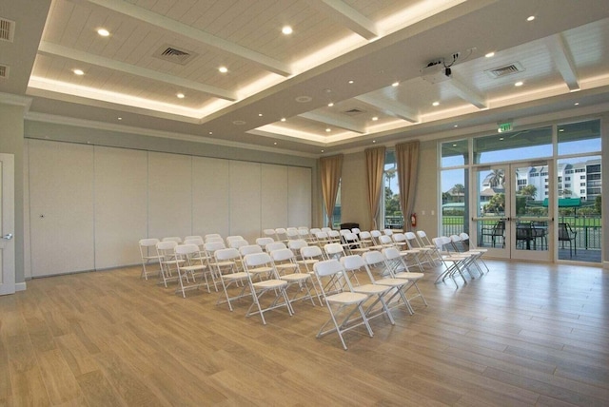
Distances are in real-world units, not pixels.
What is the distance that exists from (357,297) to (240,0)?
3.32 m

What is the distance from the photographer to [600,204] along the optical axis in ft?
22.1

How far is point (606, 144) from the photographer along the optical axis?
21.7 feet

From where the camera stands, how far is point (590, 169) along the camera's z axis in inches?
270

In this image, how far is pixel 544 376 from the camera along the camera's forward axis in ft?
8.40

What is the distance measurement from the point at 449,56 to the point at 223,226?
273 inches

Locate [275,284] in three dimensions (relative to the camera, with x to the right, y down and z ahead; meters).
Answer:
(-0.35, 0.99, 4.01)

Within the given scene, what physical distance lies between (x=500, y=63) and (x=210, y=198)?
23.2 feet

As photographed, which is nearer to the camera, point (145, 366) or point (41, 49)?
point (145, 366)

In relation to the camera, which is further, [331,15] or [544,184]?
[544,184]

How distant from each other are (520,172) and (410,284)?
476 cm

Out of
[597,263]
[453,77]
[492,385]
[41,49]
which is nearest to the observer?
[492,385]

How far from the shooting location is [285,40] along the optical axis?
4.32 meters

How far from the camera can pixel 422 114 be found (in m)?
8.11

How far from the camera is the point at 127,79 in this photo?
18.5 feet

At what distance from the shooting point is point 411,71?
182 inches

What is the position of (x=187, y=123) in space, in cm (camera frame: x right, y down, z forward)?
(-259, -179, 730)

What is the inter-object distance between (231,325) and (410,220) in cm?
676

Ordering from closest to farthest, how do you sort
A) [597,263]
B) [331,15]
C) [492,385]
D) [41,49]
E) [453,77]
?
[492,385] → [331,15] → [41,49] → [453,77] → [597,263]

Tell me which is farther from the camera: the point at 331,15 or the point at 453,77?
the point at 453,77

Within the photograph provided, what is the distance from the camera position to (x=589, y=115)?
680 centimetres

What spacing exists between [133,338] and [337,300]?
2.17 meters

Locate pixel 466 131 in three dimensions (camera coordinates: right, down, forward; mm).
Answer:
(4139, -1833, 8375)
